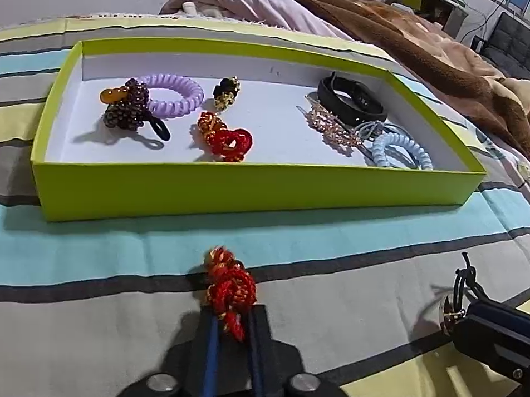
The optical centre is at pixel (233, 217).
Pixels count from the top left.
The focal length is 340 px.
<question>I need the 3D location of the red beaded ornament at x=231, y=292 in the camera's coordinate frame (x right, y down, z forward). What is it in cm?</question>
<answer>[0.0, 2.4, 12.6]</answer>
